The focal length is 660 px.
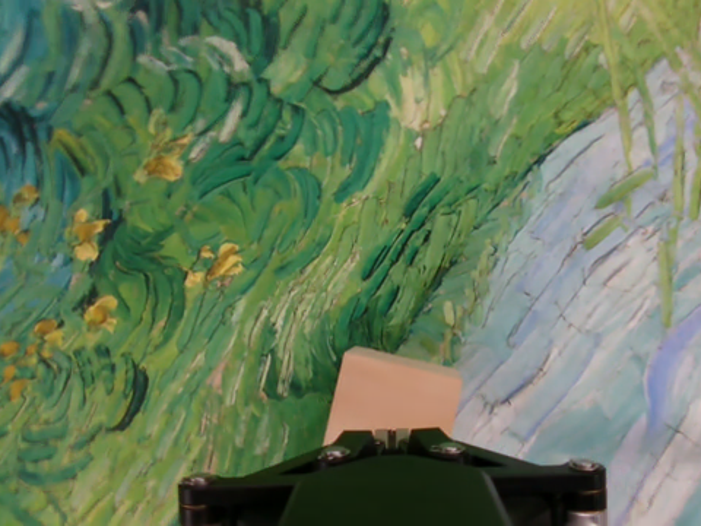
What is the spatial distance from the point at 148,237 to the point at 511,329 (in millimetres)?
221

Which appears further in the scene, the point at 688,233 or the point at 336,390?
the point at 688,233

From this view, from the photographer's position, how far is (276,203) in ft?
1.300

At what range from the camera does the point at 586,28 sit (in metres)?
0.384

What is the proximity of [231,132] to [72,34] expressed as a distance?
0.115 m

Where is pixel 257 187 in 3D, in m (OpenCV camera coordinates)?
(-0.055, -0.045, 0.398)

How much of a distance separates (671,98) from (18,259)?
1.304ft

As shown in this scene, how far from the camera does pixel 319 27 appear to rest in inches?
15.79

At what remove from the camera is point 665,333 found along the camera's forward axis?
14.44 inches

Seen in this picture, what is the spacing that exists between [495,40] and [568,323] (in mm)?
173

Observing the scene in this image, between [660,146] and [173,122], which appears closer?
[660,146]

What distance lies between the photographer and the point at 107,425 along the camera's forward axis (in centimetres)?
39.7

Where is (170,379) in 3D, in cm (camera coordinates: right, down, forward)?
(-10.5, 6.8, 39.5)

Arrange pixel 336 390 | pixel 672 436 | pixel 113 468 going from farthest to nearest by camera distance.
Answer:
pixel 113 468, pixel 672 436, pixel 336 390

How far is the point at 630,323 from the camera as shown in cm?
36.9

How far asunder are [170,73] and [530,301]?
0.835 feet

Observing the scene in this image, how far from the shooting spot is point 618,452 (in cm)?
36.5

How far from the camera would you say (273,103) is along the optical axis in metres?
0.401

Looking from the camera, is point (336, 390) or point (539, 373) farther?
point (539, 373)

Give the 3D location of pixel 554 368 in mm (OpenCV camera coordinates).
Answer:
(117, 61, 372)

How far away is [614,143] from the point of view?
37.8cm

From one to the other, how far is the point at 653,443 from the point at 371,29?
29.1cm

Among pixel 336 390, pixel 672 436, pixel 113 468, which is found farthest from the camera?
pixel 113 468
